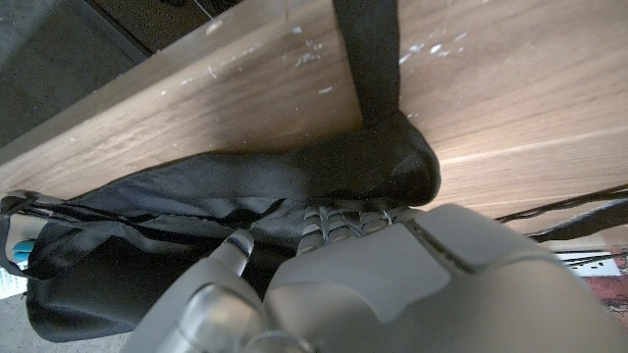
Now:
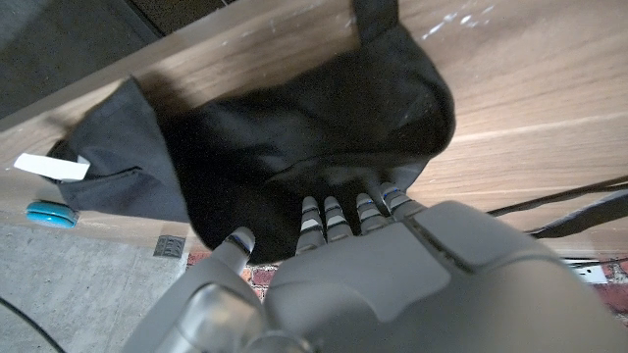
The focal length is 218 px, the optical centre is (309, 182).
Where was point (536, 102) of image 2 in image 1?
[529, 123]
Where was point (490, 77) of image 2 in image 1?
[473, 103]
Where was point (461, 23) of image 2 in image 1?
[431, 52]
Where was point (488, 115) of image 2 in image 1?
[476, 138]
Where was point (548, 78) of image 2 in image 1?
[540, 99]
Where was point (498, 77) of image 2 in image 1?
[483, 103]
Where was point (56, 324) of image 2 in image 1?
out of view
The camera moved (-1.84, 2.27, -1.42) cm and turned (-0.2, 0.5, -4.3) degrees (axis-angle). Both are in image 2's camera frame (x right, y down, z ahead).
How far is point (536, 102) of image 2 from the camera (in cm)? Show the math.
Match in image 1: (529, 123)
Lens distortion: small, but non-square pixels can throw off triangulation
Depth by eye ~ 12.6 cm
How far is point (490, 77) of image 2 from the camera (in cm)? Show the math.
Match in image 1: (473, 103)
Lens distortion: small, but non-square pixels can throw off triangulation
Depth by eye ~ 11.5 cm
